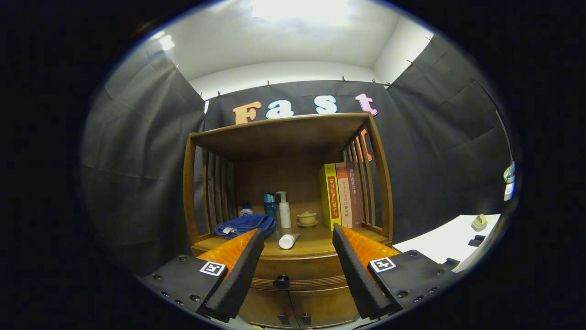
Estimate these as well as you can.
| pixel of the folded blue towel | <246, 225> |
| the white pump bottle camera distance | 651mm |
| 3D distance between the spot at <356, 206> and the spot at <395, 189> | 762mm |
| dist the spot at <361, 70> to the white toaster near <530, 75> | not in view |
